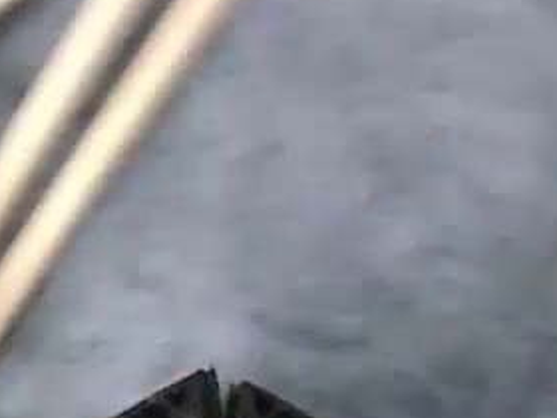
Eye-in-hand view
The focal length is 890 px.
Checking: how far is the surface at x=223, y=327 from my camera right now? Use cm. 14.0
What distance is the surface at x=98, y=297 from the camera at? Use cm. 14.1
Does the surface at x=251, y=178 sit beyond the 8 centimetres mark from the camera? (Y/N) Y
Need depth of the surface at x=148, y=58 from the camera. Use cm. 14.2
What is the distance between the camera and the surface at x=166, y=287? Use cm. 14.1
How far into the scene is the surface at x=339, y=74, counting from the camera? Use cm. 14.6
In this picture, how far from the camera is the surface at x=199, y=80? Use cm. 14.6
